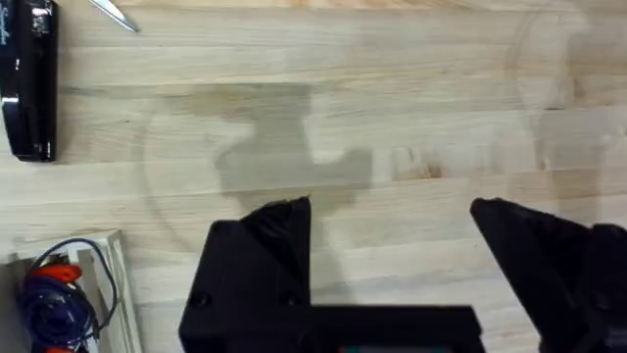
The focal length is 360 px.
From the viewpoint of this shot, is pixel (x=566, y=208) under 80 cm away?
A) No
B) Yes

B

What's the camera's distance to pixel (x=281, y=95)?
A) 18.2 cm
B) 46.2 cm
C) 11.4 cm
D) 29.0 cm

B

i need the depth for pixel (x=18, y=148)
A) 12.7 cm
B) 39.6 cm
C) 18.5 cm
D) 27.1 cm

B

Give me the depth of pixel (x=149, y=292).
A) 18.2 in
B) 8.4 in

A

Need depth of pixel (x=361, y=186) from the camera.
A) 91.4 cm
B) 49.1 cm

B

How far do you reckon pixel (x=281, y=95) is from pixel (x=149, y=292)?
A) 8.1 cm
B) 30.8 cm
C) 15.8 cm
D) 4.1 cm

B

